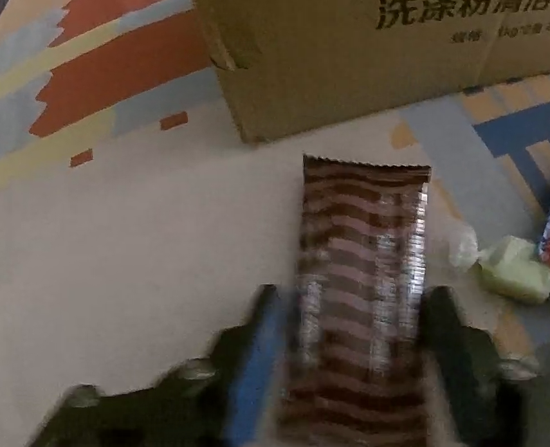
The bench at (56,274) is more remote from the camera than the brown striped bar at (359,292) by 3.3 centimetres.
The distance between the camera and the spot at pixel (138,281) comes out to 14.3 centimetres.
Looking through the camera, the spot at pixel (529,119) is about 14.2 centimetres away.
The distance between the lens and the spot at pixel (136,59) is 19.9 centimetres.
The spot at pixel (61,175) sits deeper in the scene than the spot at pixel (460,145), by 3.0 centimetres.
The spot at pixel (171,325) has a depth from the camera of 13.4 centimetres.
